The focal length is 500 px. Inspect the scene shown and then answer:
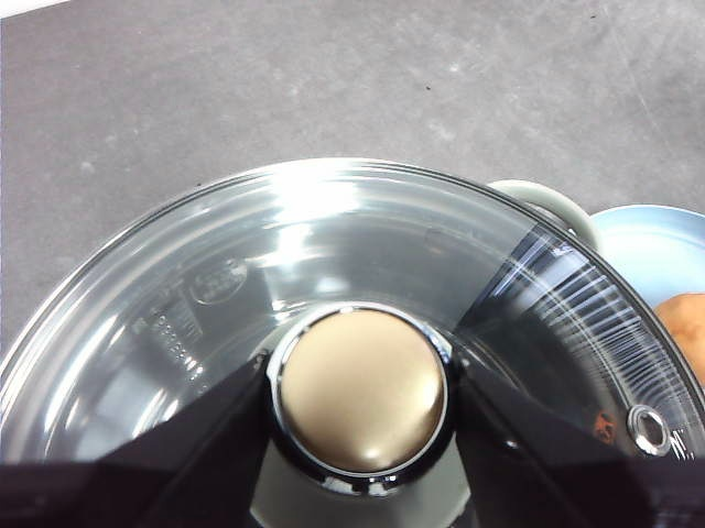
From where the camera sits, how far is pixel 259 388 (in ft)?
0.37

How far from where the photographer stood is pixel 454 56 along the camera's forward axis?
19.60 inches

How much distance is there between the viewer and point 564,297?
0.20m

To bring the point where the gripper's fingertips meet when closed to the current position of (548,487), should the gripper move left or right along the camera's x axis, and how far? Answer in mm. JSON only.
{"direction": "right", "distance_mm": 30}

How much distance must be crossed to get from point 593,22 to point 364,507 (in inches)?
23.19

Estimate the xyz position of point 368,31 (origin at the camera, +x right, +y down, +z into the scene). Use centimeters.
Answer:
(0.8, -23.8, 51.2)

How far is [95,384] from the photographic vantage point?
0.18 m

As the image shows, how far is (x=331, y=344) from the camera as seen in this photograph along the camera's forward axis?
0.352 ft

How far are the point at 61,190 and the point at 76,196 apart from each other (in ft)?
0.04

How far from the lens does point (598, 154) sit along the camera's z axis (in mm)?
438

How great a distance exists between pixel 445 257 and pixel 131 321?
12.9 cm

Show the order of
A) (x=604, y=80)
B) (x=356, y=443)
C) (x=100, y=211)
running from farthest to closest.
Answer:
(x=604, y=80) → (x=100, y=211) → (x=356, y=443)

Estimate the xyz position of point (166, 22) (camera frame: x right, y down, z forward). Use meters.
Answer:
(-0.192, -0.241, 0.498)

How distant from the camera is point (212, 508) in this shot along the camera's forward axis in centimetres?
9.3

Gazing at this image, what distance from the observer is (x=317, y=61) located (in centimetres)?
48.2

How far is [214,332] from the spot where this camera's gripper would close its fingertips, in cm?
10.0

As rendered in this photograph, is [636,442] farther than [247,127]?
No

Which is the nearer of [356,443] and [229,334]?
[356,443]

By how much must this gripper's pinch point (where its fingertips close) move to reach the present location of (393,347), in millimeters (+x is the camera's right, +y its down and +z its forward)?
(7, -9, -25)

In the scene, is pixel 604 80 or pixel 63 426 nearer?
pixel 63 426

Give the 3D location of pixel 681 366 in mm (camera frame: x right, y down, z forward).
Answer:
(116, 37, 182)

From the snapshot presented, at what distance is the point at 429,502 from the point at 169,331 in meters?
0.13

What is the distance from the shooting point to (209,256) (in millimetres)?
206

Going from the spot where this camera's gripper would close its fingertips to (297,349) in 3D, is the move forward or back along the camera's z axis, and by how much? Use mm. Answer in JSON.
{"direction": "back", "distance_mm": 26}

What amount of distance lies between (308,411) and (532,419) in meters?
0.04

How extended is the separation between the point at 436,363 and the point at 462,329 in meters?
0.11

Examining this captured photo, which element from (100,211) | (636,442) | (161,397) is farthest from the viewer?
(100,211)
